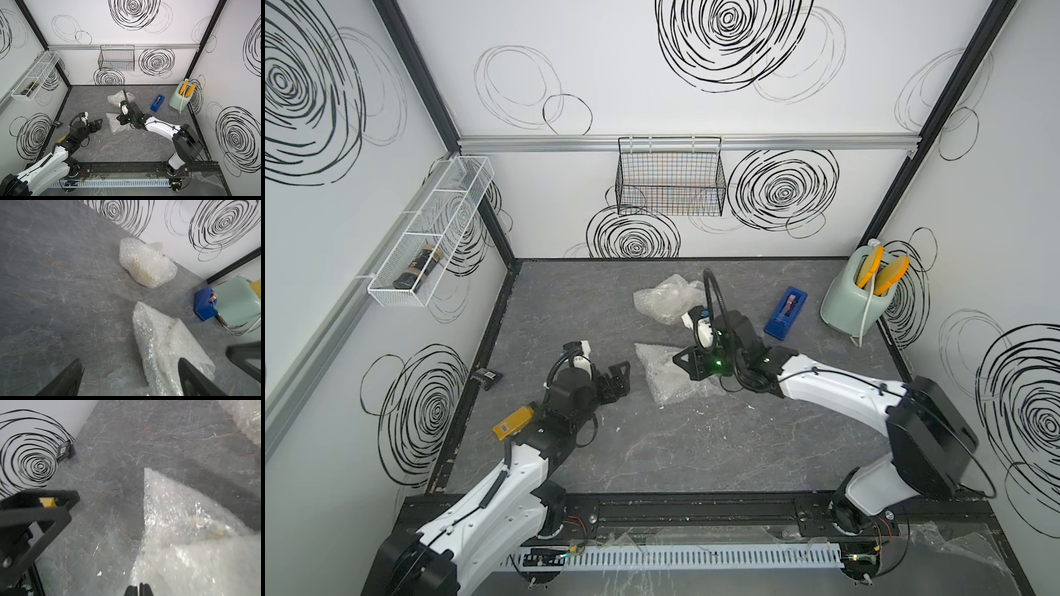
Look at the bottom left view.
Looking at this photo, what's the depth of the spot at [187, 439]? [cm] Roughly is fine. Estimated at 28 cm.
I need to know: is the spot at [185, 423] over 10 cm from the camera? Yes
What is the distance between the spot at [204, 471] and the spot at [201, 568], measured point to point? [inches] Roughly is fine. It comes to 6 in.
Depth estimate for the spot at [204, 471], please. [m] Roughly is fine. 0.25 m from the camera.
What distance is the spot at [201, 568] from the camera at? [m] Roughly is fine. Depth: 0.14 m.
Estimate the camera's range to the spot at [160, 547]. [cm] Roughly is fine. About 17 cm.
